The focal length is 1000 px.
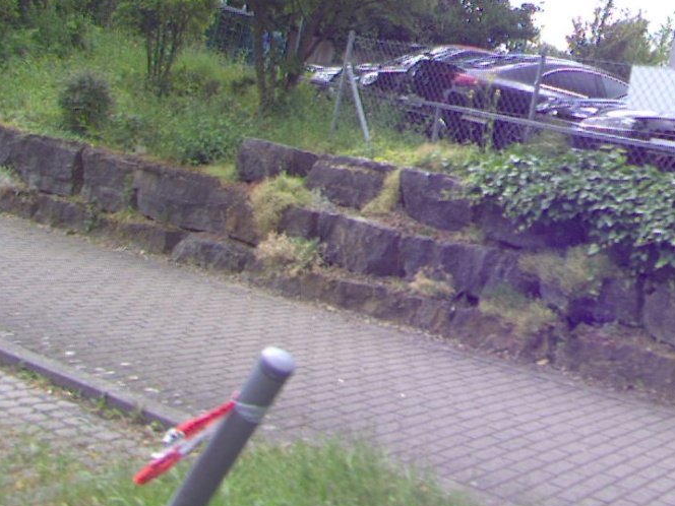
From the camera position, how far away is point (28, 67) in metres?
14.7

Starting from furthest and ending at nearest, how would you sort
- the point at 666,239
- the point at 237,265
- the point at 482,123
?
1. the point at 482,123
2. the point at 237,265
3. the point at 666,239

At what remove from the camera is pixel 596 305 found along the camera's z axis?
639cm

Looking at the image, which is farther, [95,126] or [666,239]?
[95,126]

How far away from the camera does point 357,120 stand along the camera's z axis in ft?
36.1

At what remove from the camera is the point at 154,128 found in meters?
10.8

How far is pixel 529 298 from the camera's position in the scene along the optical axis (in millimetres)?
6889

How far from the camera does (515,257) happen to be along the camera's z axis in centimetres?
687

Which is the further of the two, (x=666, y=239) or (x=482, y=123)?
(x=482, y=123)

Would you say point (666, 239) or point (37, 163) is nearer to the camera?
point (666, 239)

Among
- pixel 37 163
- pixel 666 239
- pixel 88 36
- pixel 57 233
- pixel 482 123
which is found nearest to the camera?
pixel 666 239

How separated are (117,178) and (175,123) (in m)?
0.84

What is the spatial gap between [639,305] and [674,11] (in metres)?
39.0

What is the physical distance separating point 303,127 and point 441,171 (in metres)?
2.07

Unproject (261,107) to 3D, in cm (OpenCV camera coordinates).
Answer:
(-85, -164, 1199)

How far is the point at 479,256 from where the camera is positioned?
279 inches

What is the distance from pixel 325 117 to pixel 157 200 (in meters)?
2.36

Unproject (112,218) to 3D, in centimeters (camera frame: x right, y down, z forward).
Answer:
(-199, -33, 982)

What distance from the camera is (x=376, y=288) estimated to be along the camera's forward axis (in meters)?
7.49

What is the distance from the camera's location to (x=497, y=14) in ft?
78.5

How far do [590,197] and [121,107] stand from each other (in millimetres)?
7025

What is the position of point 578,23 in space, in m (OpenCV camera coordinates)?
(9.59, -8.81, 38.82)

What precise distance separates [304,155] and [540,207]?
8.74 ft
